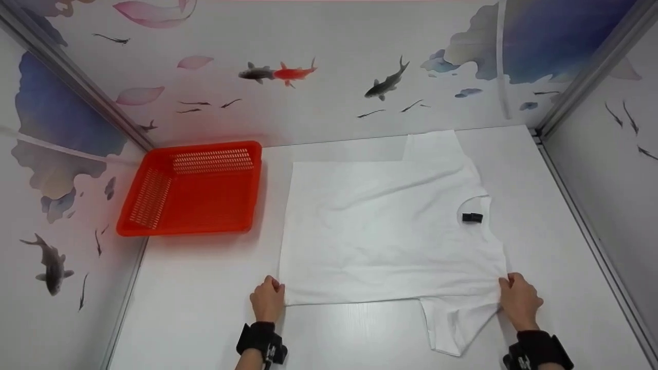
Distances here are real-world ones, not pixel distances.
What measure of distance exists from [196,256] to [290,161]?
0.373m

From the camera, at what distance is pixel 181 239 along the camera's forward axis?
2.505ft

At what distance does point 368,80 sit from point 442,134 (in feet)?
1.004

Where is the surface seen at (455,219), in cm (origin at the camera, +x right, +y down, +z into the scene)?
(32.8, 8.8, 68.0)

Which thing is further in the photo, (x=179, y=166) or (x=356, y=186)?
(x=179, y=166)

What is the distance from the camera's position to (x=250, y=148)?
0.762 meters

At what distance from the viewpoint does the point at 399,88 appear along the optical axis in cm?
70.7

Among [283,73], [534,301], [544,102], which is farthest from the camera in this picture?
[544,102]

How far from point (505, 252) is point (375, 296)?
315 millimetres

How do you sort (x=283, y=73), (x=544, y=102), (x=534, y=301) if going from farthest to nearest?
(x=544, y=102) > (x=283, y=73) > (x=534, y=301)

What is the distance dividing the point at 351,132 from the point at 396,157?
153 mm

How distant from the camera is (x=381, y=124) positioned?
79.8 cm

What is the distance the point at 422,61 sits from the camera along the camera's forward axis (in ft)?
2.106

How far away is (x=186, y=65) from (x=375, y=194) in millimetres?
559

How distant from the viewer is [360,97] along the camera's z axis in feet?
2.382

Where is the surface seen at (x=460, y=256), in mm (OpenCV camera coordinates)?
(317, 167, 636)

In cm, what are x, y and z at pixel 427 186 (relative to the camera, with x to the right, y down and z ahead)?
(27.8, 0.5, 73.7)

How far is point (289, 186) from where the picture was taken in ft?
2.616

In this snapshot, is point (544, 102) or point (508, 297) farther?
point (544, 102)

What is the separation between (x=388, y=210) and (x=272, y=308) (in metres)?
0.366

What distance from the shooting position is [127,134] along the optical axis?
77.8 cm

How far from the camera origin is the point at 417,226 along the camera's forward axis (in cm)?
68.3

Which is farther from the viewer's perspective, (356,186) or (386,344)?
(356,186)
